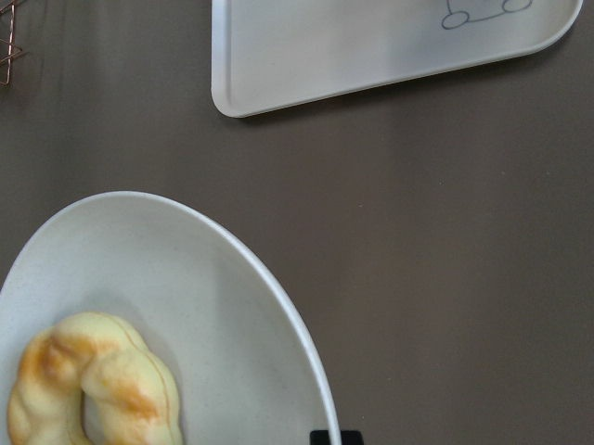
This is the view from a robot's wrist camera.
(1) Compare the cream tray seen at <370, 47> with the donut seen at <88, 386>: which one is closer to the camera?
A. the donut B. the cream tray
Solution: A
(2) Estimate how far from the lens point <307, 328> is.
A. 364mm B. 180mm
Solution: A
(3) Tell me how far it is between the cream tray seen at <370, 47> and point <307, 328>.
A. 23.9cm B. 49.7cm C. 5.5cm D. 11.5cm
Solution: A
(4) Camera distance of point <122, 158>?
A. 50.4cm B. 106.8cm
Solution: A
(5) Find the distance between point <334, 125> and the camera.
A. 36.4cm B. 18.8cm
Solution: A
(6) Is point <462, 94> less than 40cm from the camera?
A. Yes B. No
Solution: A
